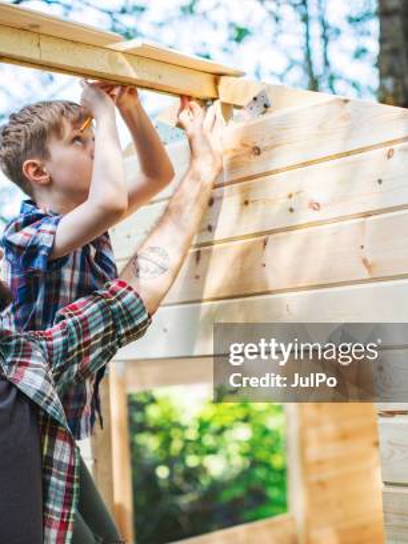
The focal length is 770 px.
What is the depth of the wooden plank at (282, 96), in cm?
252.7
